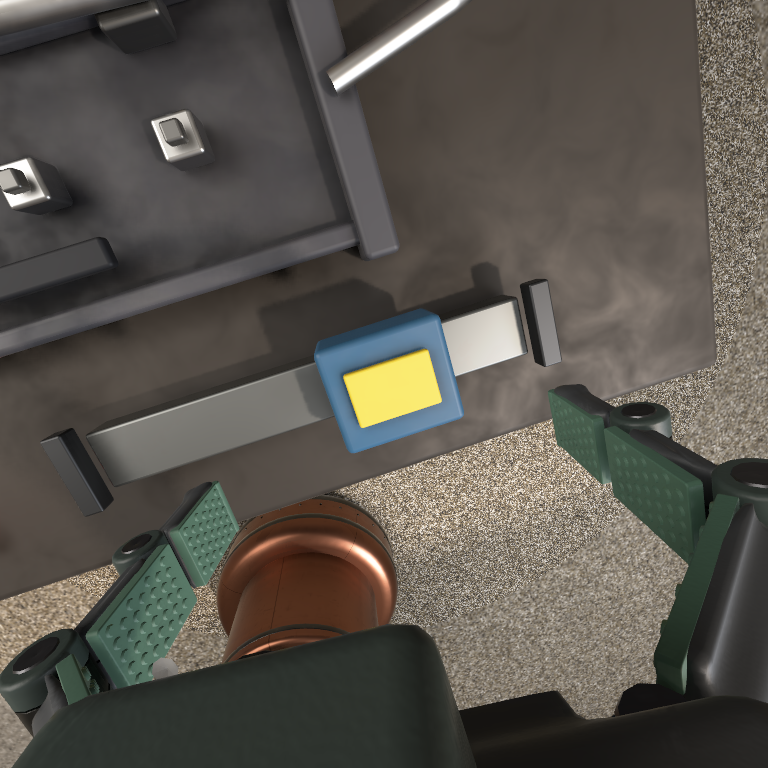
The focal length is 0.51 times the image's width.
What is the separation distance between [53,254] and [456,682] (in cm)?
183.1

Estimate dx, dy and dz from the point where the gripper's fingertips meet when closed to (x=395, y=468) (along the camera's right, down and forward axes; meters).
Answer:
(0.010, 0.049, 0.223)

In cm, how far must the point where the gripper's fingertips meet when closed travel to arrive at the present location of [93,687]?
10.9

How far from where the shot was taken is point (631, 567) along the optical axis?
4.894 ft

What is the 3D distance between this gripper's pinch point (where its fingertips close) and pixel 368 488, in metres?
1.158

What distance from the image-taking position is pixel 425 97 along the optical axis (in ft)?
1.021

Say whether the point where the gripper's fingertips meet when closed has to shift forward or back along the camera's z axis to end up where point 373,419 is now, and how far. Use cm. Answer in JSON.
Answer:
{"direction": "forward", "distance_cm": 11.2}

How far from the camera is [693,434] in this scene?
136.9 centimetres

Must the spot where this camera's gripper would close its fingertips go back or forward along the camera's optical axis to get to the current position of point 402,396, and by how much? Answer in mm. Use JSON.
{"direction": "forward", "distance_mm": 110}

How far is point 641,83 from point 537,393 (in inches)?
10.34

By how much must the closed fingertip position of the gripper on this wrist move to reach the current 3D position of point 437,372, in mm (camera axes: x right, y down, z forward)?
(36, -40, 115)

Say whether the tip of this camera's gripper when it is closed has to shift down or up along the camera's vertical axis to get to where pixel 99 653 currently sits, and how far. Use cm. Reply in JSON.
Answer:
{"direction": "down", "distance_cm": 3.5}

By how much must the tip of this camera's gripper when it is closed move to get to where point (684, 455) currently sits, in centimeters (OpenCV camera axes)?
(7.4, -1.4, -6.8)

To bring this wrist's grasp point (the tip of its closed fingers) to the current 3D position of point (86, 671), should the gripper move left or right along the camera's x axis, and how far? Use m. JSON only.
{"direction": "left", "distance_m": 0.067}

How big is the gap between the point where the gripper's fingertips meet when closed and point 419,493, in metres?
1.193

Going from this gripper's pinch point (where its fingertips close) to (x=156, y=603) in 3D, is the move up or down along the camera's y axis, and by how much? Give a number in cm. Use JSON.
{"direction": "down", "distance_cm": 3.3}

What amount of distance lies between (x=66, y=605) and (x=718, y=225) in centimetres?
228.1

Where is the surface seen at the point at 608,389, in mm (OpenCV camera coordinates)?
(216, 5, 394)

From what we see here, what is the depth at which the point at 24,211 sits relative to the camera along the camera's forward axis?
260mm

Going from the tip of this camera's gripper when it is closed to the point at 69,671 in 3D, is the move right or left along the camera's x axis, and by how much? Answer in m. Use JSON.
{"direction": "left", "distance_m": 0.070}
